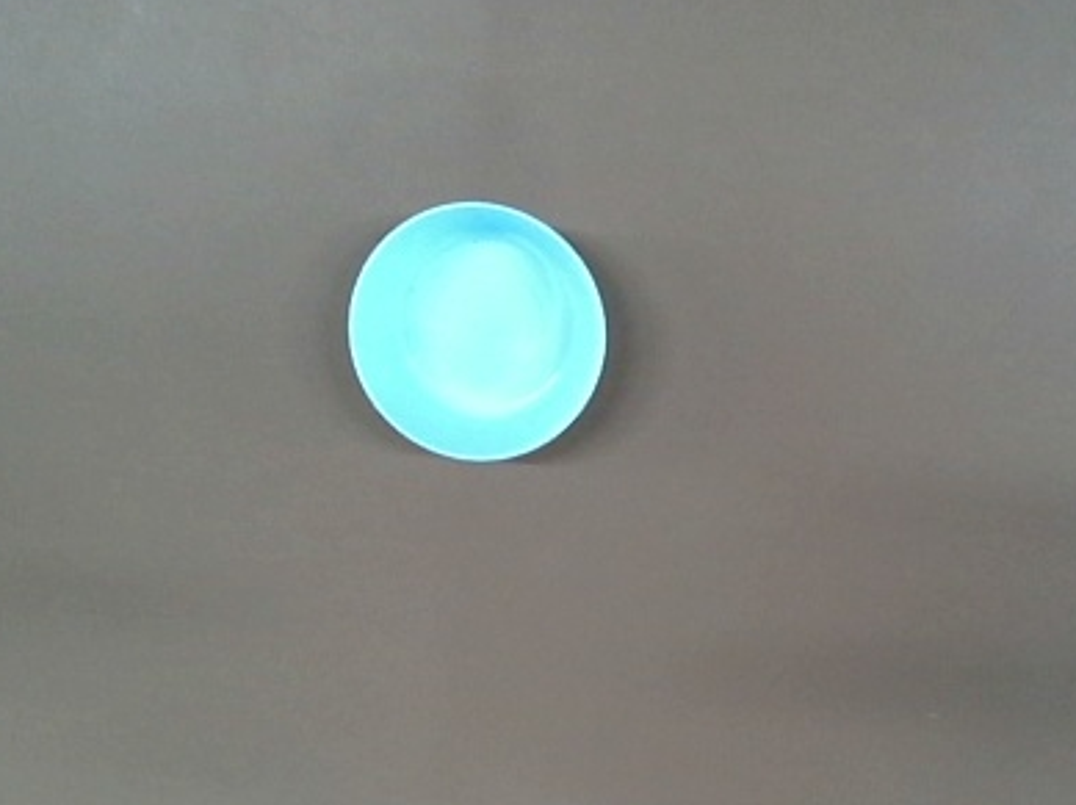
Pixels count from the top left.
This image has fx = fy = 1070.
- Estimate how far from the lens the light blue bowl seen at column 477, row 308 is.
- 0.536 m or so.
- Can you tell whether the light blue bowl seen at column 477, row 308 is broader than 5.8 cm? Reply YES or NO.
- YES
